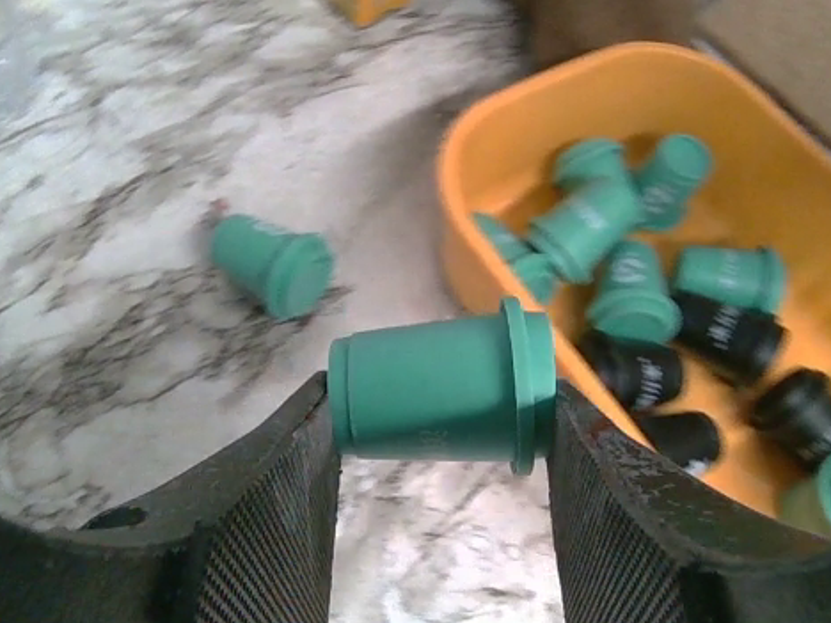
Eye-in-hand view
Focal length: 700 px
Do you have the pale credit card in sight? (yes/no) No
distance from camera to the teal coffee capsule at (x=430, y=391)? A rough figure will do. Roughly 13cm
